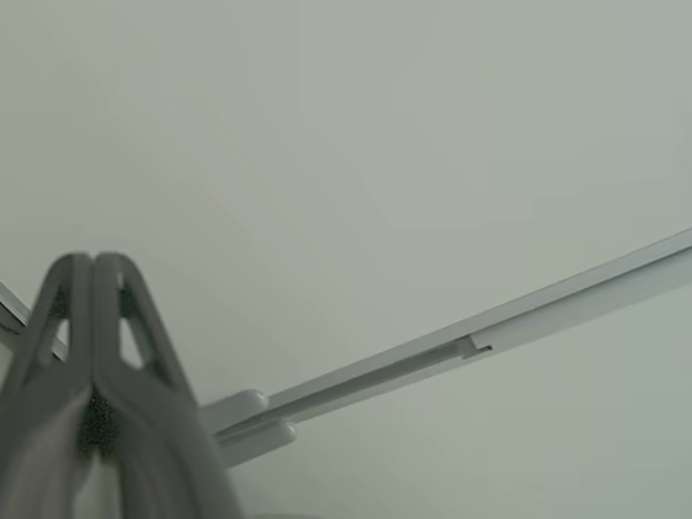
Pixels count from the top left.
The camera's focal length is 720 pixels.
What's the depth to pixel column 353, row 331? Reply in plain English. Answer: The distance from the camera to pixel column 353, row 331 is 89.6 cm.
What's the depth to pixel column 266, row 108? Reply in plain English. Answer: The distance from the camera to pixel column 266, row 108 is 68.9 cm.
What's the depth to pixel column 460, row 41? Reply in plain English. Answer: The distance from the camera to pixel column 460, row 41 is 68.8 cm.
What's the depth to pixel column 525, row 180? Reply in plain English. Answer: The distance from the camera to pixel column 525, row 180 is 80.0 cm.
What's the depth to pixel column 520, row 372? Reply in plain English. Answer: The distance from the camera to pixel column 520, row 372 is 98.9 cm.
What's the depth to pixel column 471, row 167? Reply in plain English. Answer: The distance from the camera to pixel column 471, row 167 is 77.8 cm.
